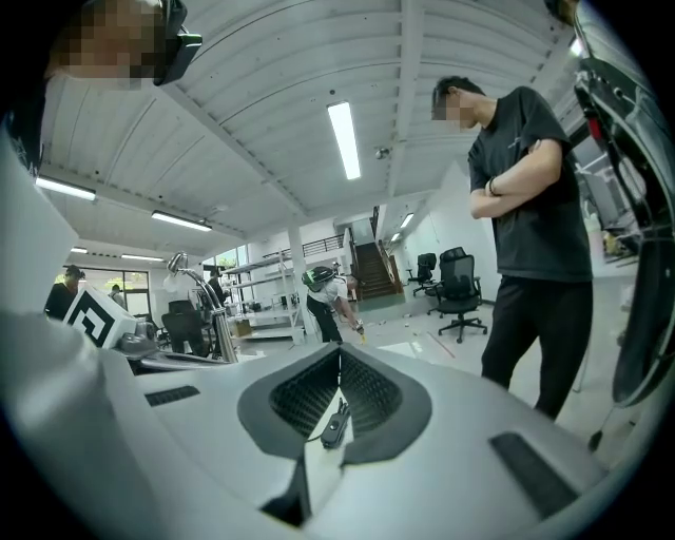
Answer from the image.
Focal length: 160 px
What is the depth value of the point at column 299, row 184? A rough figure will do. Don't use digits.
Two hundred fifty-one centimetres

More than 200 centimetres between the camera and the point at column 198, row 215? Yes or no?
Yes

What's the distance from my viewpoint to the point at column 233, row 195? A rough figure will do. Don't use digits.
Two hundred thirty centimetres

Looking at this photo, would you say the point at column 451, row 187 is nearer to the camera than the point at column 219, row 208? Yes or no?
No

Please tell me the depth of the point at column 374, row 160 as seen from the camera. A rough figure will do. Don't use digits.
Two hundred twenty-five centimetres

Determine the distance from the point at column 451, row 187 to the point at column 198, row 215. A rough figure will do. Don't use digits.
Four hundred ninety-four centimetres

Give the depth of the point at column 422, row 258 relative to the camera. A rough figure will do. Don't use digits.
Three hundred eighty-six centimetres

